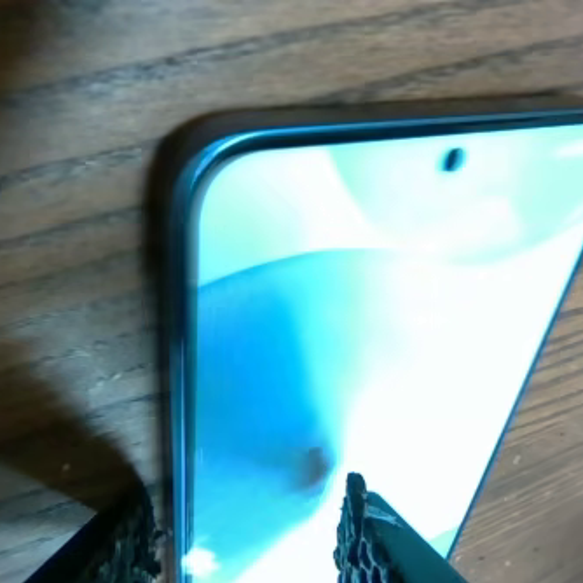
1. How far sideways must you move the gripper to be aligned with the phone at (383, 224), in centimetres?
1.8 right
